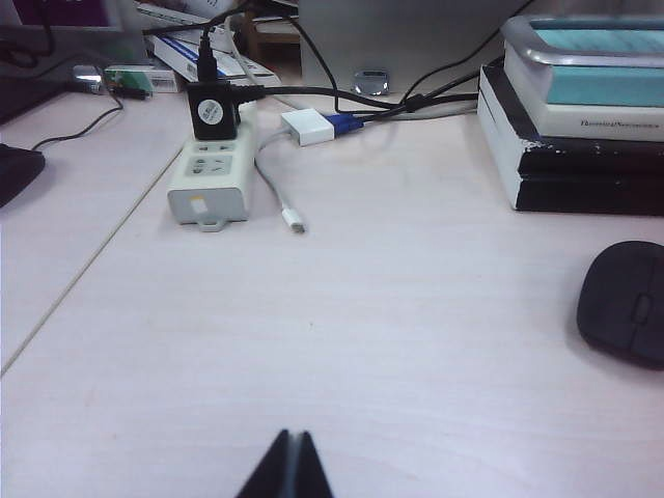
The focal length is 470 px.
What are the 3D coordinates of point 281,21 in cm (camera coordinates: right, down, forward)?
(-7.9, -30.6, 63.1)

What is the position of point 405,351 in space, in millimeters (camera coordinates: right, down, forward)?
(36, 57, 267)

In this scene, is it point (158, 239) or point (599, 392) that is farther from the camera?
point (158, 239)

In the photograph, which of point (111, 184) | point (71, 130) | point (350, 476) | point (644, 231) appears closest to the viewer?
point (350, 476)

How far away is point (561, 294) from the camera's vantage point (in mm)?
301

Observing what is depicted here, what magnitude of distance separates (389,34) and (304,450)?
492mm

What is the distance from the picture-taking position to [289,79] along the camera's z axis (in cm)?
62.2

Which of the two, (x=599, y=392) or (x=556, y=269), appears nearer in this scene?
(x=599, y=392)

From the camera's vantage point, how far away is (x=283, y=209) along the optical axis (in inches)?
15.05

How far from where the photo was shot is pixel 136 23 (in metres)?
0.581

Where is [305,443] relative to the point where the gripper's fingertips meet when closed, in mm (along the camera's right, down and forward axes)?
(-7, 54, 129)

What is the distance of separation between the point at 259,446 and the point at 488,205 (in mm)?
259

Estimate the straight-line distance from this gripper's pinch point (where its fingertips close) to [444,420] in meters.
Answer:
0.157

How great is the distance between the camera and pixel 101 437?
9.02 inches

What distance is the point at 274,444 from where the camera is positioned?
0.214 meters

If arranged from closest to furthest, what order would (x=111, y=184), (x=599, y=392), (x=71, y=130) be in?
(x=599, y=392) < (x=111, y=184) < (x=71, y=130)

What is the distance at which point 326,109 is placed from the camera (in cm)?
54.7

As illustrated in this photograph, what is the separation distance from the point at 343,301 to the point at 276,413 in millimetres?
87

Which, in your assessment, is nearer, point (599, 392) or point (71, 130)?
point (599, 392)

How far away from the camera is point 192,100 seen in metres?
0.393

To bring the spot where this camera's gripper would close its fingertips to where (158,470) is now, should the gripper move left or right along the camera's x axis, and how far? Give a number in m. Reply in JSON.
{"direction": "left", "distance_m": 0.074}

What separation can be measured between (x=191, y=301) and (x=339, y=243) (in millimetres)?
112

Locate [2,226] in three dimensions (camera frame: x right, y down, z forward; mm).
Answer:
(-267, -19, 373)

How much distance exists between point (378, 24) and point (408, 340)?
424 mm

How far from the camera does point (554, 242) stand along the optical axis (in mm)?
345

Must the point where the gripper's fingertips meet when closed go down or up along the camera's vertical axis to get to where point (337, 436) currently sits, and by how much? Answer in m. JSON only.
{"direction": "down", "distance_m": 0.052}

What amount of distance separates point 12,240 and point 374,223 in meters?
0.275
